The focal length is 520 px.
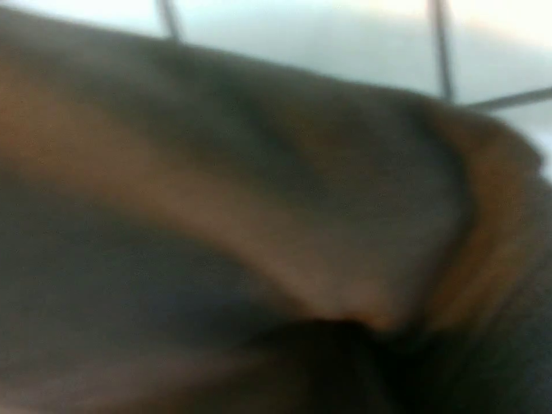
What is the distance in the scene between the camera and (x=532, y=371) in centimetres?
9.5

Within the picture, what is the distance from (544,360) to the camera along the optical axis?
0.312ft

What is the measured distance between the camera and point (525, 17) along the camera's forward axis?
85mm

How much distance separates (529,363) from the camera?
0.095 m

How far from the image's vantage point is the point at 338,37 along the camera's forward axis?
0.091 metres

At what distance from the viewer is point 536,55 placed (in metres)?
0.088
